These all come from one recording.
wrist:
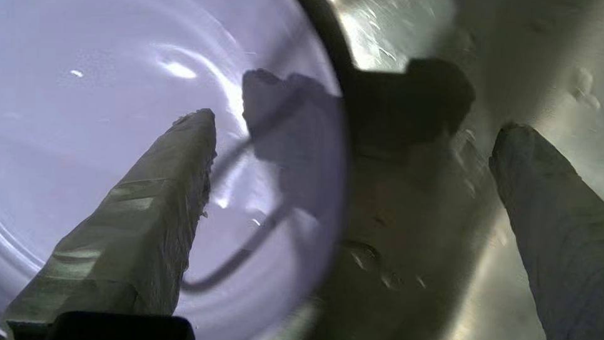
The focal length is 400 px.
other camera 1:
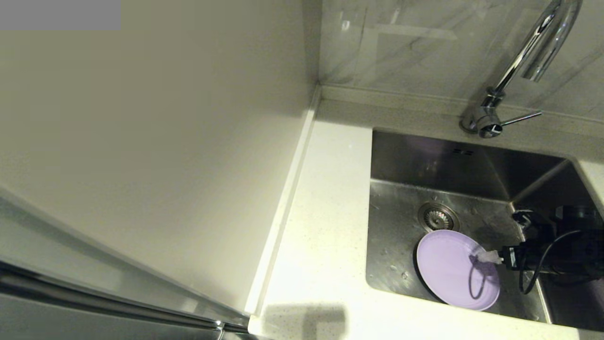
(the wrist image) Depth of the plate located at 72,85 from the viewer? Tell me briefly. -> It's 0.171 m away.
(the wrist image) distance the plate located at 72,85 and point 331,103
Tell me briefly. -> About 0.110 m, straight-line.
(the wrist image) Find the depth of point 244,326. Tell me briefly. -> 0.184 m, roughly.
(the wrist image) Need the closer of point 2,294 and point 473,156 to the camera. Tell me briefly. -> That would be point 473,156.
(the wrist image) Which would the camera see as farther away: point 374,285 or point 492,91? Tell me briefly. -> I'd go with point 374,285.
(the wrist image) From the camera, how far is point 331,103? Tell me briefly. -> 0.161 m.
